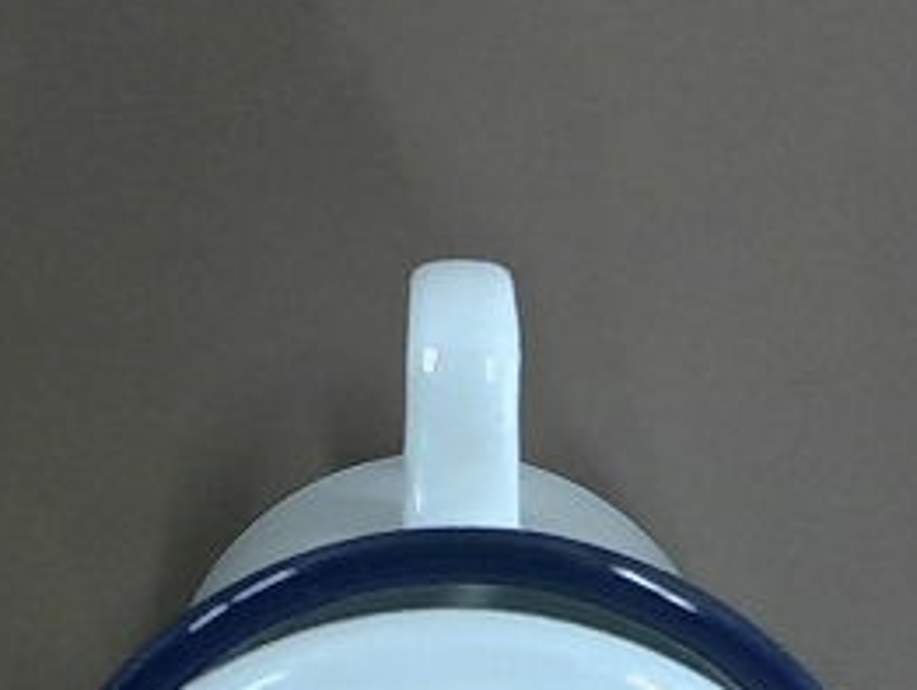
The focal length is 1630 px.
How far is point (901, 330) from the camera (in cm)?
27.8
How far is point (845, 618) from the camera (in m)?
0.284
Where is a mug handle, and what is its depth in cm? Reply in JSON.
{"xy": [460, 446], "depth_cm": 20.6}
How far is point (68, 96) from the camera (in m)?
0.278
